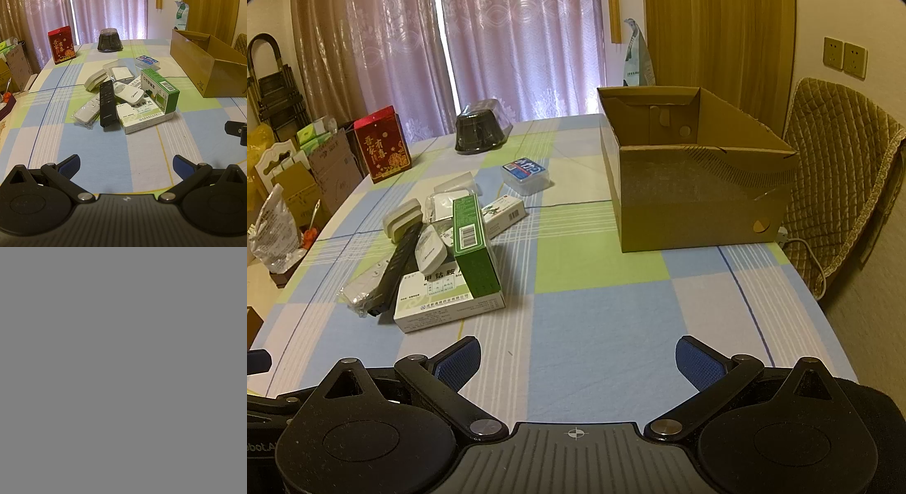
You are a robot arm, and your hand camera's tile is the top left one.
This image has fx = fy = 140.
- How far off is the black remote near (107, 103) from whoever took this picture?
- 0.323 m
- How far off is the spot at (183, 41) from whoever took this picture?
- 0.415 m
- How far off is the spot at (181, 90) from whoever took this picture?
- 0.400 m
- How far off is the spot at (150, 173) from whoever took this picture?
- 0.241 m
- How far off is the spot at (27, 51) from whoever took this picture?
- 1.319 m
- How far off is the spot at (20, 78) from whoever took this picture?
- 0.991 m
